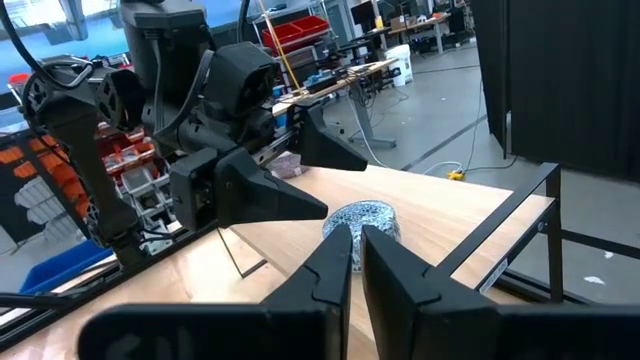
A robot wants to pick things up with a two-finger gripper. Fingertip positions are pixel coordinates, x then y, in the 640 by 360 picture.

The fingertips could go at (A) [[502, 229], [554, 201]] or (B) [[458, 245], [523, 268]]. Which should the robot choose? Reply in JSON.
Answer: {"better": "B", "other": "too_narrow"}

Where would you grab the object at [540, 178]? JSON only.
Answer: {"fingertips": [[484, 212], [561, 236]]}

